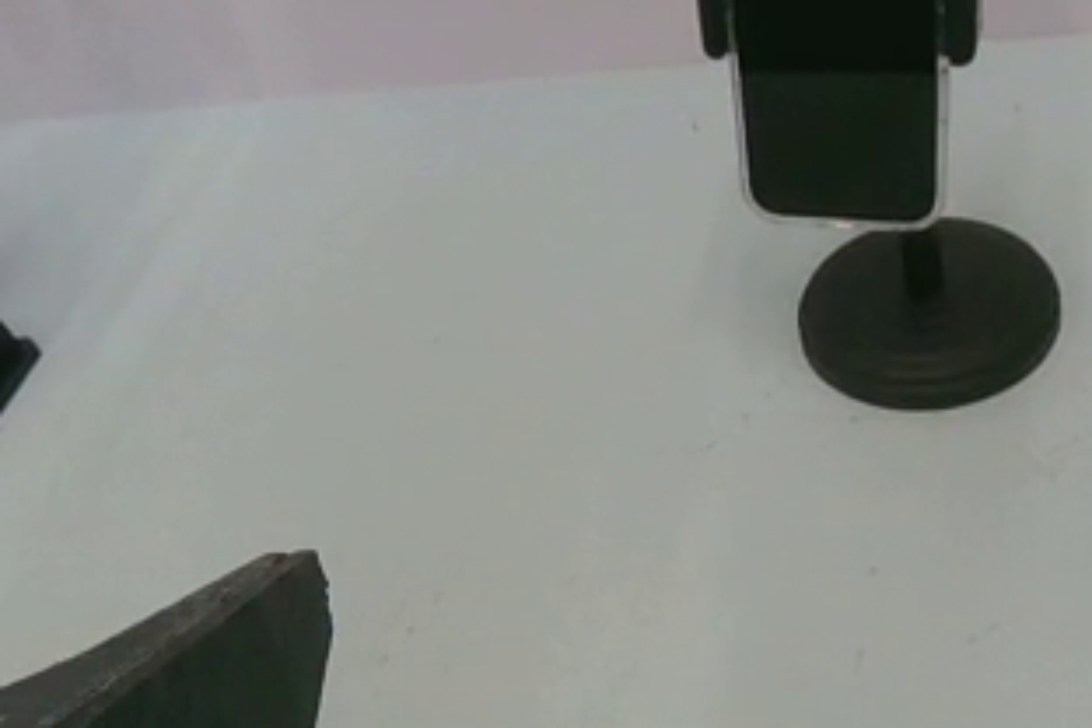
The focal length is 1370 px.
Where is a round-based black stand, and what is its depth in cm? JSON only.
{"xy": [922, 316], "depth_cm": 57.3}
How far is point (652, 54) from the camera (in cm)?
78.9
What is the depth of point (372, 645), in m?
0.522
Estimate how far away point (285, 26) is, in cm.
81.8
